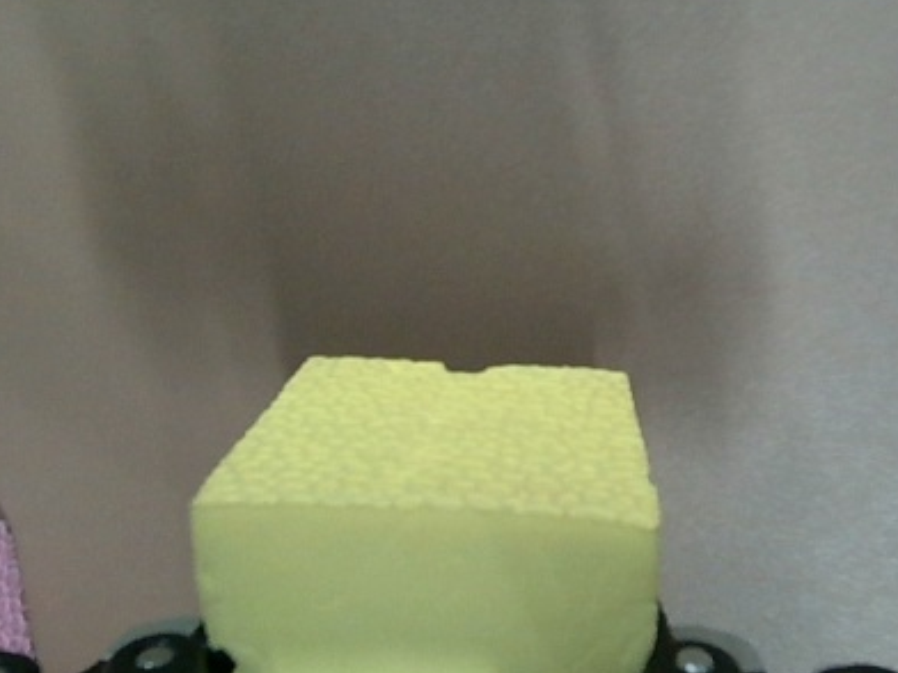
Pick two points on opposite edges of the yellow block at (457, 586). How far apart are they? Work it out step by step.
Physical size ~ 5.9 cm
Edge pixels: (198, 586), (656, 586)
Size in the image = 656 - 198 = 458 px
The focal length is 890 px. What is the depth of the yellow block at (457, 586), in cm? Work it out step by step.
Distance = focal length * physical size / size in the image = 890 * 5.9 / 458 = 11.5 cm
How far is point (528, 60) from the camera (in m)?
0.181
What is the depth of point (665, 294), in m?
0.183
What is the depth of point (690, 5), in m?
0.174
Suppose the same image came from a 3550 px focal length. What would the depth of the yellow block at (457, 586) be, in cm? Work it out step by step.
Distance = focal length * physical size / size in the image = 3550 * 5.9 / 458 = 45.7 cm
